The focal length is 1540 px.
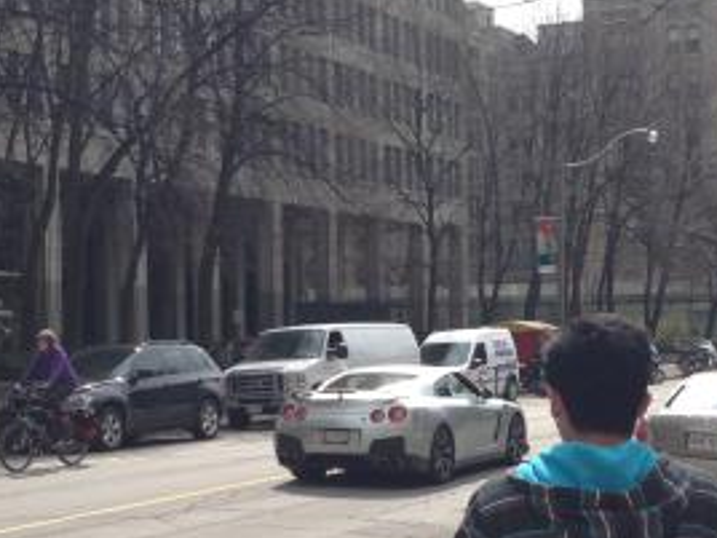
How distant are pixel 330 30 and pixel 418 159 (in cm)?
2002

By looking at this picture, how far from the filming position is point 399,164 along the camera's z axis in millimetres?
73799

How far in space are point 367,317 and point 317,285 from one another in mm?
25374

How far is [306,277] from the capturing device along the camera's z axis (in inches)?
2993

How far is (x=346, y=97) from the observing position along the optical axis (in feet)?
173

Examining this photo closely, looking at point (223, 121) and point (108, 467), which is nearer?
point (108, 467)

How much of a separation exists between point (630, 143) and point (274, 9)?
30.7 metres

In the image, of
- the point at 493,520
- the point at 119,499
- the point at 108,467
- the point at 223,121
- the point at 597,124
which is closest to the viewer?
the point at 493,520

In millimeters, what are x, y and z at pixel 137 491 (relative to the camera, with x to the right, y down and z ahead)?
(-2531, 2552, 17746)

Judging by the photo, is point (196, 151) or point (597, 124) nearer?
point (196, 151)

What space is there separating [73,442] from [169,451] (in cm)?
283

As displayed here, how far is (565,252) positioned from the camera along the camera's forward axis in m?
66.6

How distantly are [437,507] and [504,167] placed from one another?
53.4m

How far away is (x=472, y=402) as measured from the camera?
1917 cm

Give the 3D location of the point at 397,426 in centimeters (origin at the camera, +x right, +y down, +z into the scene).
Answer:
(44, 181, 1762)

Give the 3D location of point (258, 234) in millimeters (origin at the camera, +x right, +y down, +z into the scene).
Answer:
(-4024, -1371, 62981)

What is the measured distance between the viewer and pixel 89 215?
37.8 metres

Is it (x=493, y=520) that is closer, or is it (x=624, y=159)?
(x=493, y=520)

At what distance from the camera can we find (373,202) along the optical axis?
70014mm

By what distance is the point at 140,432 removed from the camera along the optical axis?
25.5 m

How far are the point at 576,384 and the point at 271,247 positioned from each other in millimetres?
68289

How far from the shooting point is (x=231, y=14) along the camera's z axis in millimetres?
37601

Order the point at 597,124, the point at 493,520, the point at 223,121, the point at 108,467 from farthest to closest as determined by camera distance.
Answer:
the point at 597,124 → the point at 223,121 → the point at 108,467 → the point at 493,520
